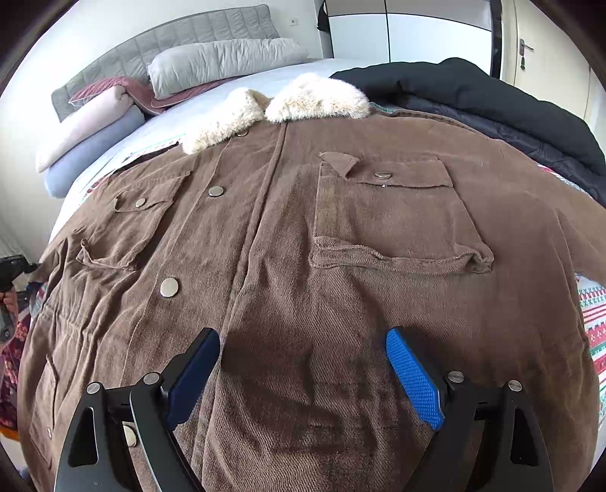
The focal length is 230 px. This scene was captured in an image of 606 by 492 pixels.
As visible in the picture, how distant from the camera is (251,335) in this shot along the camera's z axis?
11.5cm

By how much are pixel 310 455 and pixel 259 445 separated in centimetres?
2.3

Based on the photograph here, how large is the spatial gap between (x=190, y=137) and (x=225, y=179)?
12.7 centimetres

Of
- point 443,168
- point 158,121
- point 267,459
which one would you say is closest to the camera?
point 267,459

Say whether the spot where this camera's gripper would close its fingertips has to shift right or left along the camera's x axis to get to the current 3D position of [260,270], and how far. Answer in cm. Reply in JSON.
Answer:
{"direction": "left", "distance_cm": 2.7}

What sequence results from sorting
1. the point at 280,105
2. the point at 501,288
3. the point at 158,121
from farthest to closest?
the point at 158,121 → the point at 280,105 → the point at 501,288

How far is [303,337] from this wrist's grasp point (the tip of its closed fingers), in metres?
0.017

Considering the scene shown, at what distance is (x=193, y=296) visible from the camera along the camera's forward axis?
0.141m

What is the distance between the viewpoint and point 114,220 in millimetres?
225

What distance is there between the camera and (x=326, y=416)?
8.7 centimetres

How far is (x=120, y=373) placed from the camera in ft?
0.353

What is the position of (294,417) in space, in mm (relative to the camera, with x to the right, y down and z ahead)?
(-4, 68, 87)

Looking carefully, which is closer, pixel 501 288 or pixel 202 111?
pixel 501 288

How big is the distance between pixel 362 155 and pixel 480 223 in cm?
12.4

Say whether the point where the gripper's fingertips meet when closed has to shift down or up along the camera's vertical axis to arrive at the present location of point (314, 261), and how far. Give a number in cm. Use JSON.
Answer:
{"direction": "up", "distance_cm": 3.8}

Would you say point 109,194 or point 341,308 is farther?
point 109,194

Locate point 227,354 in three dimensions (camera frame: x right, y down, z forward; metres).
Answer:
(-0.039, 0.046, 0.109)

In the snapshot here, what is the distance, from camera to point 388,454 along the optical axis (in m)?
0.071

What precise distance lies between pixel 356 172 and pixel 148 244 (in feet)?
0.663

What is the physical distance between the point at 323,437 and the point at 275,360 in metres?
0.043

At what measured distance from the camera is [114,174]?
30.4 cm

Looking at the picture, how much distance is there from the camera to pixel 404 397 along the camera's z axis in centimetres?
8.6

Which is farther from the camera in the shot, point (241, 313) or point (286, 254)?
point (286, 254)

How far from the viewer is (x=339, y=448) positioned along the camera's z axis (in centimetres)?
7.6

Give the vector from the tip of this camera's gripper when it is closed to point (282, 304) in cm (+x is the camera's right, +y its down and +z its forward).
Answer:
(-1.3, -1.5, -0.4)

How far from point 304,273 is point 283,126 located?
0.682 feet

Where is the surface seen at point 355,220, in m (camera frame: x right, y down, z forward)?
(0.035, -0.030, 0.154)
